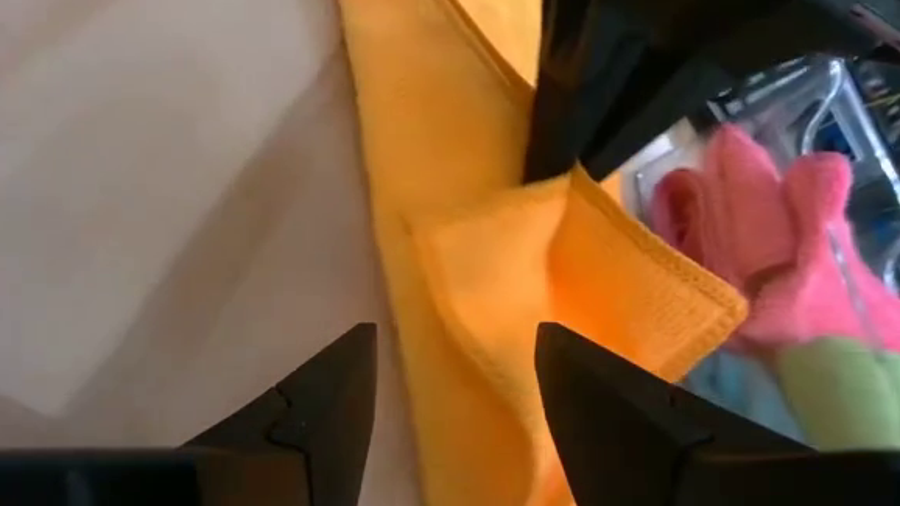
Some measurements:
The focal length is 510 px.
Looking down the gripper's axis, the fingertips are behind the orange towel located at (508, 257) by 3.3 cm.
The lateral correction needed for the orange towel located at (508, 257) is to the right.
